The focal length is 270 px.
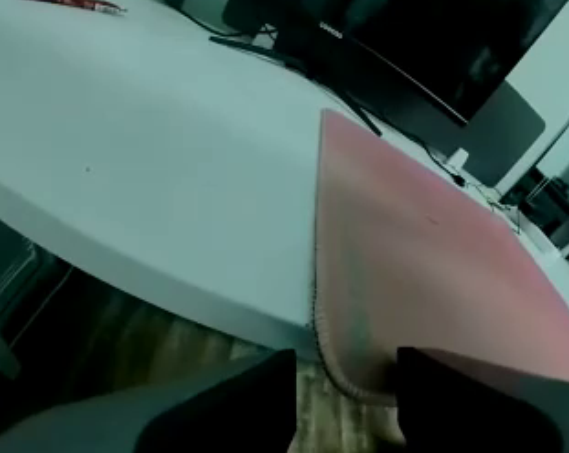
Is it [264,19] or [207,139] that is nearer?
[207,139]

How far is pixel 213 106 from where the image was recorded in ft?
0.787

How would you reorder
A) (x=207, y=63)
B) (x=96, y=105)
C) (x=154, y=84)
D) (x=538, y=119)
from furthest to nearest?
(x=538, y=119) > (x=207, y=63) > (x=154, y=84) > (x=96, y=105)

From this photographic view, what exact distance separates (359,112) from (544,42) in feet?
2.571

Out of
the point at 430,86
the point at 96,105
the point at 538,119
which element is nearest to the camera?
the point at 96,105

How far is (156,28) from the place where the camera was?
0.367m

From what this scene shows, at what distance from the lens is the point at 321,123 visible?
339mm

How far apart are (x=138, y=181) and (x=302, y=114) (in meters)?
0.254

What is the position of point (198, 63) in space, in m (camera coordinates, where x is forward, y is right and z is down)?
(0.318, -0.114, -0.202)

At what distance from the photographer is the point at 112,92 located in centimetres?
18.9

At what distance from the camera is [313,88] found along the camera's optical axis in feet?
1.627

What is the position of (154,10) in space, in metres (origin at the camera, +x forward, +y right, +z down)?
(0.464, -0.282, -0.427)

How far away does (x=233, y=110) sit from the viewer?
252mm

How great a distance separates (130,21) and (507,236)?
0.710 meters

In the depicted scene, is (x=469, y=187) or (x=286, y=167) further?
(x=469, y=187)

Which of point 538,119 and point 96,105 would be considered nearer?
point 96,105

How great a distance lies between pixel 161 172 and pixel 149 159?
1.3cm

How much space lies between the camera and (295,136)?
0.270 meters

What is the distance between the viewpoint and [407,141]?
58.3 cm

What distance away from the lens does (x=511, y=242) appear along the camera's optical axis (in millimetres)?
372

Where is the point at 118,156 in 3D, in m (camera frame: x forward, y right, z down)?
(0.145, -0.093, -0.037)

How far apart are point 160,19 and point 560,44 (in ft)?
3.773

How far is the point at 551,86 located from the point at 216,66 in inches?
42.02
